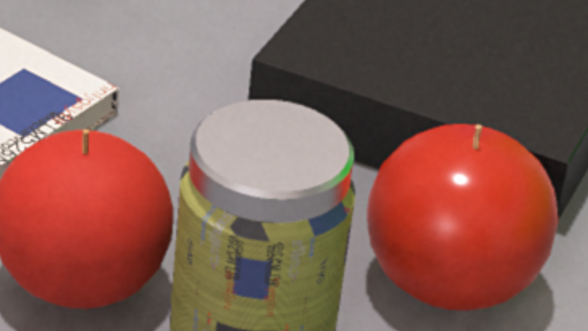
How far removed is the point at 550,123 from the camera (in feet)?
2.881

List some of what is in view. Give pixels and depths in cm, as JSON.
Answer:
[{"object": "box", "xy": [470, 37], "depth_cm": 92.8}, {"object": "jar", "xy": [260, 239], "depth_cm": 72.8}]

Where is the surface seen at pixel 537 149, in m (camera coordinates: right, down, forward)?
(0.106, -0.007, 0.862)

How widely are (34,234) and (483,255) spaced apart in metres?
0.177

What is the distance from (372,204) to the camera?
31.87 inches

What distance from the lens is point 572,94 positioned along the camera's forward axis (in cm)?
89.8

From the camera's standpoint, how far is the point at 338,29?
92.3cm

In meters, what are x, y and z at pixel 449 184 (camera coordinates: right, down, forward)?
(0.062, 0.008, 0.785)

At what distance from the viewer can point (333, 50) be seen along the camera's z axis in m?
0.909

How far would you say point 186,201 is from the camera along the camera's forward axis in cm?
74.3

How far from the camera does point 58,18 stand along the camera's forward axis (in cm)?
97.7

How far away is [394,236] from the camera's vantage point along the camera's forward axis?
2.606 feet
